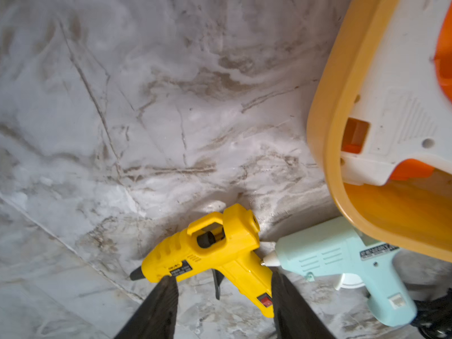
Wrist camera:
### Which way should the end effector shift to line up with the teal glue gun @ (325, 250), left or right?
Right

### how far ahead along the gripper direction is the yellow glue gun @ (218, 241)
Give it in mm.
Approximately 51mm

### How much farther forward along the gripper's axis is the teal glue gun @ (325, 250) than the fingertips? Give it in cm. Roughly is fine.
Approximately 4cm

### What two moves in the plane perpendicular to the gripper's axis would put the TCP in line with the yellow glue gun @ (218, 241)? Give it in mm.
Left: 6mm / down: 23mm

